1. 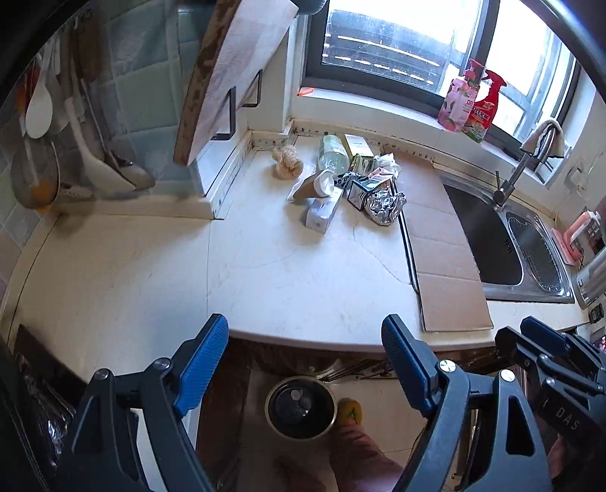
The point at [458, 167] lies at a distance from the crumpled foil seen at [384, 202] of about 45 centimetres.
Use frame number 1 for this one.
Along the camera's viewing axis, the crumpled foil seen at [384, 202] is 41 centimetres out.
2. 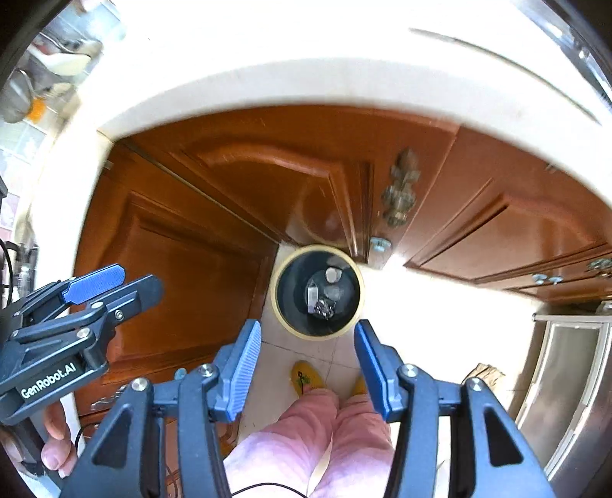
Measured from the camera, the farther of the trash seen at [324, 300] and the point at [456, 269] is the trash seen at [324, 300].
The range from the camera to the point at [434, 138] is 12 centimetres.
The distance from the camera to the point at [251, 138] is 19 centimetres.
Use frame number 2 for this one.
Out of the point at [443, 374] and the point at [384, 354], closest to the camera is the point at [384, 354].
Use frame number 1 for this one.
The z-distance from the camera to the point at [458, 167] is 60 centimetres.
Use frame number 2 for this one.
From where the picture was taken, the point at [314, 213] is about 39 centimetres away.
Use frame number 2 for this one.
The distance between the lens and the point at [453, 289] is 71 centimetres.
